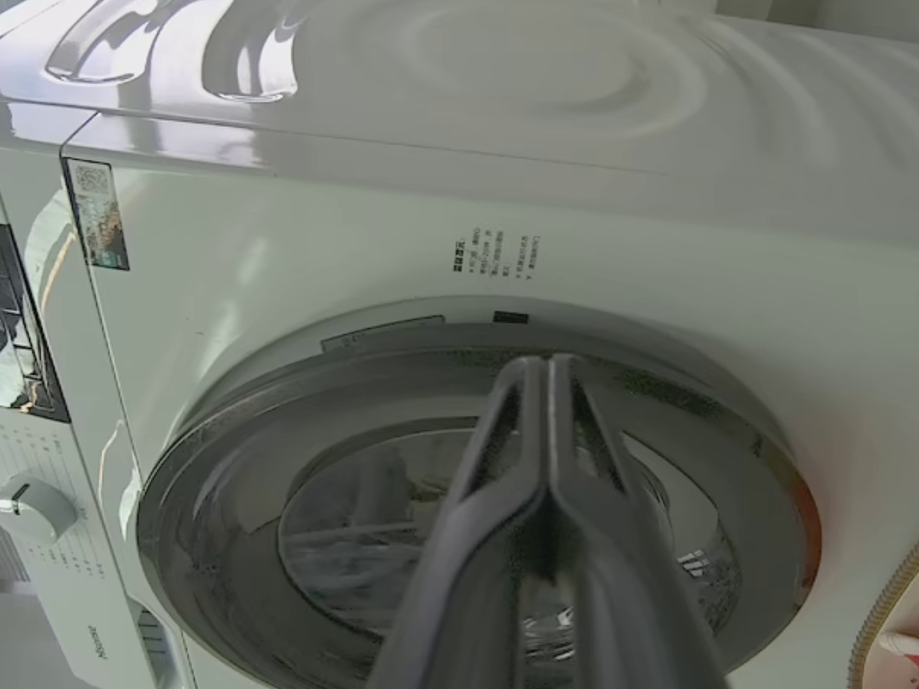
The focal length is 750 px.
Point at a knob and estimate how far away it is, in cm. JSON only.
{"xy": [32, 508], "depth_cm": 54.8}
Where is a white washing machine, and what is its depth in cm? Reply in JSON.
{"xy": [276, 185], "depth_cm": 39.8}
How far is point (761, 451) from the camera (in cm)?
44.7
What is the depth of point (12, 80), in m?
0.448
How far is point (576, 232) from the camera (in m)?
0.412
